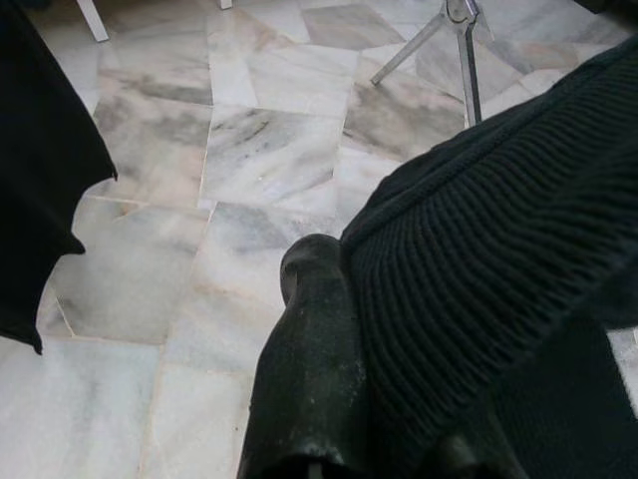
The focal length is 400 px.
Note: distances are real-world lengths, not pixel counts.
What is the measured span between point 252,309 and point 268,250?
13.1 cm

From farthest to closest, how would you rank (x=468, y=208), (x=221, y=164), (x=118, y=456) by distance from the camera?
(x=221, y=164)
(x=118, y=456)
(x=468, y=208)

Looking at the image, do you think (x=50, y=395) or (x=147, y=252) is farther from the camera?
(x=147, y=252)

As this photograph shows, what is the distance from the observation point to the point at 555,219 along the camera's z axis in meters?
0.079

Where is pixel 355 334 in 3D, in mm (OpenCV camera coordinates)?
(6, 14, 63)

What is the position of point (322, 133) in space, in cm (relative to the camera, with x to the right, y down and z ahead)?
(0.6, -27.5, 100.4)

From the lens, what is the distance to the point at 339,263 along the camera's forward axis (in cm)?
8.1

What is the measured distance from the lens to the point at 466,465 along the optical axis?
0.235 feet

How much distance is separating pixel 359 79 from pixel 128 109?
2.038 feet

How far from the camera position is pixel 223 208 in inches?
34.51

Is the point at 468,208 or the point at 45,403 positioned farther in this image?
the point at 45,403

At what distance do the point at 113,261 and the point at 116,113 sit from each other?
0.435m

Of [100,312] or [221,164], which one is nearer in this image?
[100,312]

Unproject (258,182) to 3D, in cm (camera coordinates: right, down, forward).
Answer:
(-14.1, -13.9, 91.7)

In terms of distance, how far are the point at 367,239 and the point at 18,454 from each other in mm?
800

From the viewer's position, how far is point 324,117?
1034 mm

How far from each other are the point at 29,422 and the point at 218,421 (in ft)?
1.001

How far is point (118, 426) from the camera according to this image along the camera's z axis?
0.643m

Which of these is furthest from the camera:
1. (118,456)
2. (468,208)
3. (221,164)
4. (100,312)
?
(221,164)

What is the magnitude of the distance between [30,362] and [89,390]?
12.4 cm

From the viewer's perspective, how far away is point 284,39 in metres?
1.203

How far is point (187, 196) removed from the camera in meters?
0.888

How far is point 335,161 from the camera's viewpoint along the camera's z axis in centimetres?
95.9
